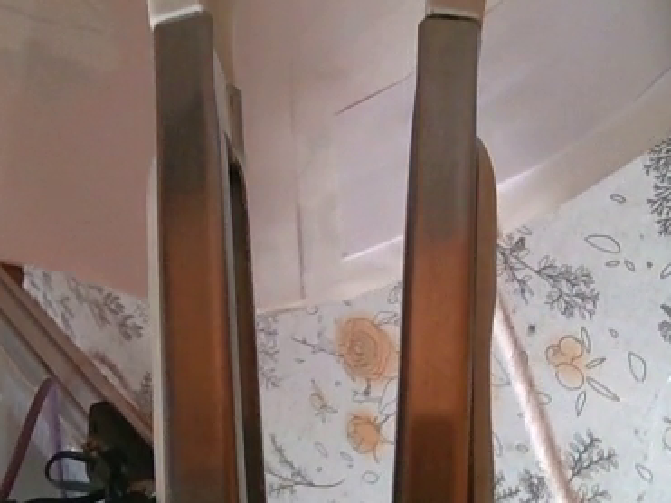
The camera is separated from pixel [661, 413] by 0.210 metres.
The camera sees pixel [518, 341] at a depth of 0.242 metres.
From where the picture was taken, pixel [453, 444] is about 0.075 metres away.
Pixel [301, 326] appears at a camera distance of 0.321 metres.
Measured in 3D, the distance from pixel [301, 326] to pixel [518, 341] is 0.112 metres.
